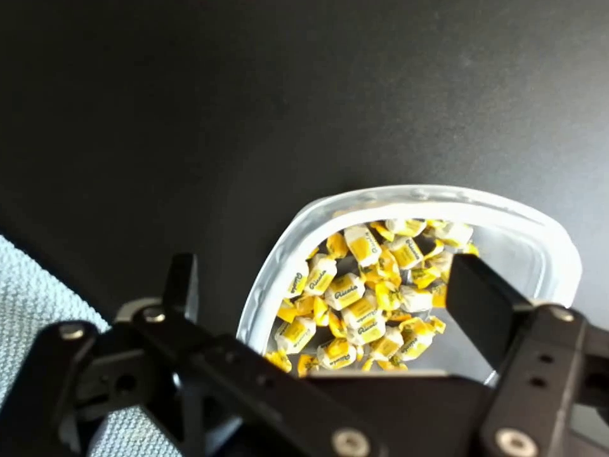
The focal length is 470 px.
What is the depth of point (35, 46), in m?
0.20
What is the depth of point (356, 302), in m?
0.28
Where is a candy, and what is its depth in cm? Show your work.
Location: (344, 291)
Edges: (327, 301), (362, 280)
Size in the image = sqrt((362 - 327)**2 + (301 - 280)**2) = 41 px
Real size ~ 2.4 cm
Distance from the camera = focal length * real size / size in the image = 470 * 2.4 / 41 = 27.5 cm
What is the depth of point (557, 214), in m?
0.29
